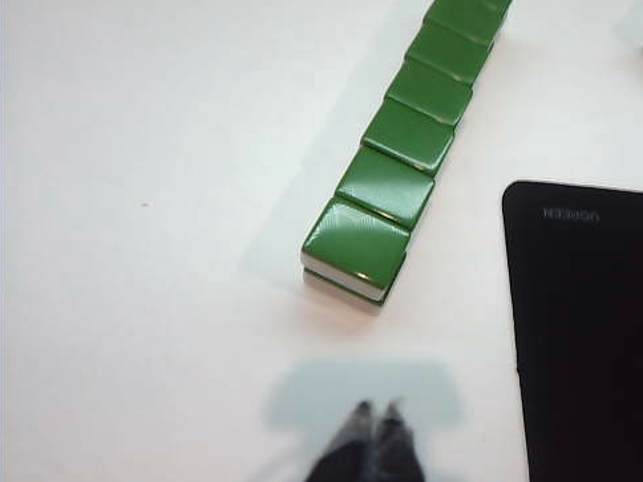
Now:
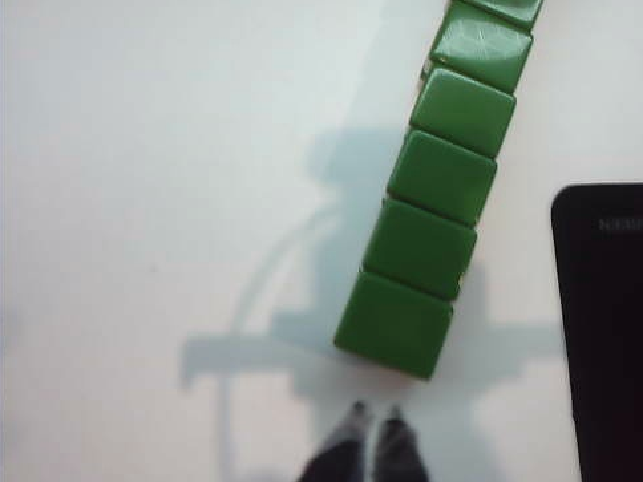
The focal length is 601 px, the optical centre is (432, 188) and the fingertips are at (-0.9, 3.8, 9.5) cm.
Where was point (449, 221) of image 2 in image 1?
[411, 168]
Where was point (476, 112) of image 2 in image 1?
[439, 93]
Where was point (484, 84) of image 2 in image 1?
[447, 77]
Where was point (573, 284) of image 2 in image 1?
[519, 257]
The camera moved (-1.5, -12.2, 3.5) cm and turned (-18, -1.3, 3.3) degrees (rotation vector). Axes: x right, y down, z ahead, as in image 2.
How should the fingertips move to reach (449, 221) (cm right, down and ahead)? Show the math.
Match in image 1: (411, 168)
Lens distortion: small
Without the rotation = (411, 168) rotated by (18, 1.3, -3.3) degrees = (417, -28)
Parallax in y = -28 - 221 = -249 px
Pixels from centre = -28 - 188 = -216 px
Depth = (focal length × move down - pixels from centre × move ahead) / parallax = (601 × (-12.2) - (-216) × 3.5) / (-249) = (-7332.2 - (-756)) / (-249) = -6576.2 / (-249) = 26.4 cm
Right of the camera = (x - centre x) × depth / focal length = (449 - 432) × 26.4 / 601 = 0.7 cm
Down from the camera = (y - centre y) × depth / focal length = (221 - 188) × 26.4 / 601 = 1.4 cm
Offset = (right, down, depth) - fingertips = (0.7, 1.4, 26.4) - (-0.9, 3.8, 9.5) = (1.6, -2.4, 16.9) cm
Would the fingertips close on that exact spot? no
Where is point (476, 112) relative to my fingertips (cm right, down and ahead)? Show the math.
Match in image 1: (439, 93)
Lens distortion: small
Without the rotation = (439, 93) rotated by (18, 1.3, -3.3) degrees = (442, -119)
Parallax in y = -119 - 112 = -231 px
Pixels from centre = -119 - 188 = -307 px
Depth = (focal length × move down - pixels from centre × move ahead) / parallax = (601 × (-12.2) - (-307) × 3.5) / (-231) = (-7332.2 - (-1074.5)) / (-231) = -6257.7 / (-231) = 27.1 cm
Right of the camera = (x - centre x) × depth / focal length = (476 - 432) × 27.1 / 601 = 2.0 cm
Down from the camera = (y - centre y) × depth / focal length = (112 - 188) × 27.1 / 601 = -3.4 cm
Offset = (right, down, depth) - fingertips = (2.0, -3.4, 27.1) - (-0.9, 3.8, 9.5) = (2.9, -7.2, 17.6) cm
Would the fingertips close on that exact spot? no
